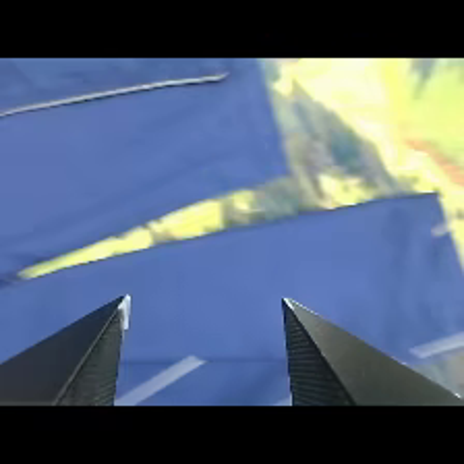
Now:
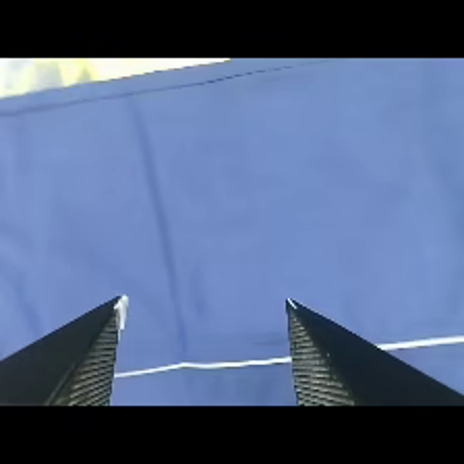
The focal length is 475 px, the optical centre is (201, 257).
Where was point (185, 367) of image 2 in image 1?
out of view
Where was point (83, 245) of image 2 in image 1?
out of view
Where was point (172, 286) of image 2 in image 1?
out of view
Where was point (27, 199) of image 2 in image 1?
out of view
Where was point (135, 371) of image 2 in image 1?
out of view
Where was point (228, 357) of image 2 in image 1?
out of view
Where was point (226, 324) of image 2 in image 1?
out of view
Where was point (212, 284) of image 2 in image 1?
out of view
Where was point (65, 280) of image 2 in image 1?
out of view
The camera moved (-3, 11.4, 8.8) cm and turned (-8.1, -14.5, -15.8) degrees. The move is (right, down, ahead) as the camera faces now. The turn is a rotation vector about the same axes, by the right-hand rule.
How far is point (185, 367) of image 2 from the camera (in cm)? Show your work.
Match in image 1: out of view, so can't triangulate
Estimated depth ≈ 34.8 cm
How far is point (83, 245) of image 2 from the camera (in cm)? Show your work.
Match in image 1: out of view, so can't triangulate
Estimated depth ≈ 35.9 cm
